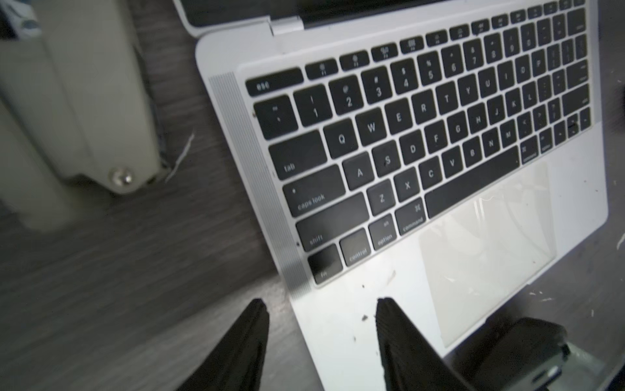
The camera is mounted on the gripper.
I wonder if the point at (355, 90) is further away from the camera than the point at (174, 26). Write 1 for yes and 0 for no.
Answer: 1
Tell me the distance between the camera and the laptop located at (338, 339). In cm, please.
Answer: Roughly 12.4 cm.
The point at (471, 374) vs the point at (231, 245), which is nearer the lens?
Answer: The point at (231, 245).
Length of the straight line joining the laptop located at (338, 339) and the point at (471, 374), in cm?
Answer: Roughly 14.0 cm.
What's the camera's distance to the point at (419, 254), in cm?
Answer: Roughly 14.1 cm.
